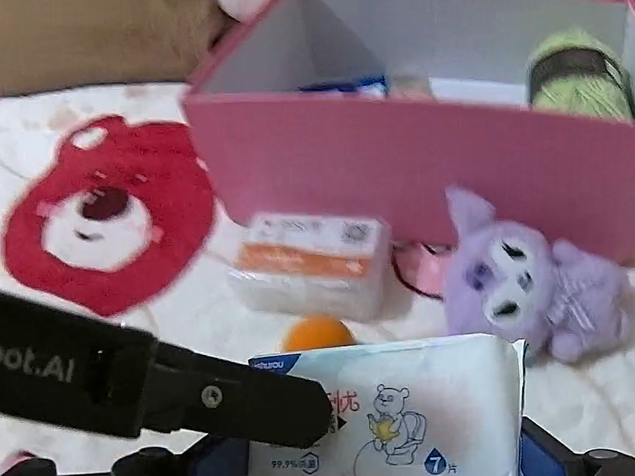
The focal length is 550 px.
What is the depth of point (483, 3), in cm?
38.5
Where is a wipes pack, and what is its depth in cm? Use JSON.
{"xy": [426, 418], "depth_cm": 13.1}
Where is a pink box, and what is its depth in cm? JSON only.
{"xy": [589, 181], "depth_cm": 26.7}
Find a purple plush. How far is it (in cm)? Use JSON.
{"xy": [512, 286], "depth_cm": 27.0}
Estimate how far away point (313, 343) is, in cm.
26.9
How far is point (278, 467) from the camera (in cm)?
13.3
